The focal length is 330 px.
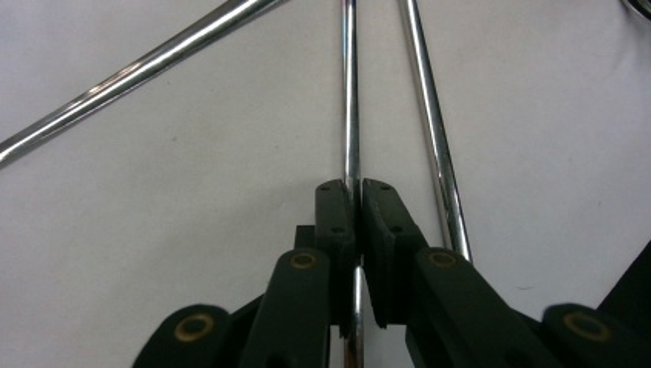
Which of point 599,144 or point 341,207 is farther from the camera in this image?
point 599,144

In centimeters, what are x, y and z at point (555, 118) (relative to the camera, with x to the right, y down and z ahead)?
(8.2, -2.4, 11.9)

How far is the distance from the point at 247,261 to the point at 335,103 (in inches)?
2.39

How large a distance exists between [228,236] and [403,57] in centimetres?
8.6

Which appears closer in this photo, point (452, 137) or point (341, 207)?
point (341, 207)

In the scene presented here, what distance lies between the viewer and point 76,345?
0.104m

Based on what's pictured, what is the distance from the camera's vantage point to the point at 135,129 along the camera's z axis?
0.363ft

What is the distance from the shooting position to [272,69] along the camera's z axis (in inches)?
4.51

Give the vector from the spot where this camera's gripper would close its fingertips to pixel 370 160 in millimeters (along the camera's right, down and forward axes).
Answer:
(6, -16, 0)

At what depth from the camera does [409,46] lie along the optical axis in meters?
0.118

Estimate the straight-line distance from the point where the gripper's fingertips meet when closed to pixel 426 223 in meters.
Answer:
0.025

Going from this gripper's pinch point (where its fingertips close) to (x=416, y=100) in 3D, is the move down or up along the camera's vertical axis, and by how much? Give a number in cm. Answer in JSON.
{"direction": "up", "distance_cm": 3.7}

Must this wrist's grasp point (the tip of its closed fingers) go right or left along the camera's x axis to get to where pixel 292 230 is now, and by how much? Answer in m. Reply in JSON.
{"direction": "left", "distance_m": 0.021}

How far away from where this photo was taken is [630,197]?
0.387ft

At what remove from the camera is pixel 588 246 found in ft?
0.379

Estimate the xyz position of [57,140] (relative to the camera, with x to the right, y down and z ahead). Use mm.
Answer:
(-88, -15, 109)

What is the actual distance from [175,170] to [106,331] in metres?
0.055

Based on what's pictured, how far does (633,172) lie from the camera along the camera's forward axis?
0.119 metres

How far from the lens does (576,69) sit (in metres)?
0.121

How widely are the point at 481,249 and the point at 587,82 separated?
0.073 m

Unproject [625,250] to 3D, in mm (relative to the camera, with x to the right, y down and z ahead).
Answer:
(105, 23, 116)

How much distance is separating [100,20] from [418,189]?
4.84 inches

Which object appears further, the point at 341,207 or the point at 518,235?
the point at 518,235

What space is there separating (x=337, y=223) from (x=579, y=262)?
0.310ft

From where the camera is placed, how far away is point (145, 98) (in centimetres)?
11.1
